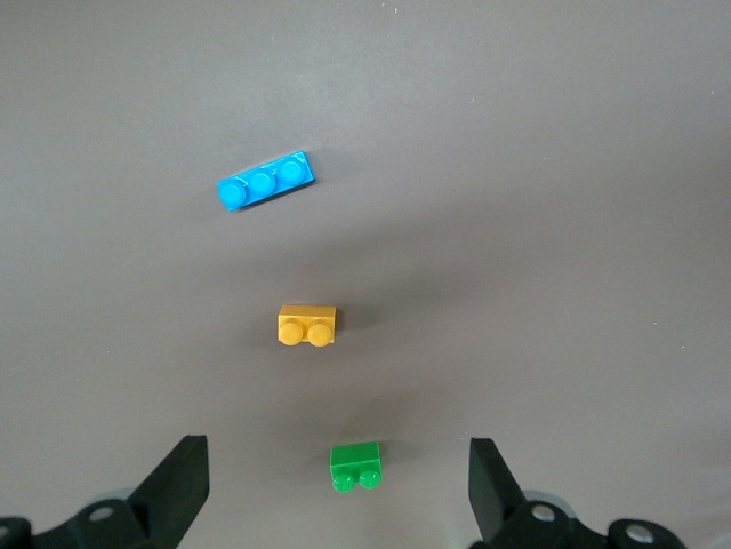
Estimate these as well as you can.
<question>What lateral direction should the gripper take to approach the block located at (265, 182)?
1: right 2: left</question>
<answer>2</answer>
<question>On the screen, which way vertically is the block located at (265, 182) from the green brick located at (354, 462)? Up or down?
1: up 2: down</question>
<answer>1</answer>
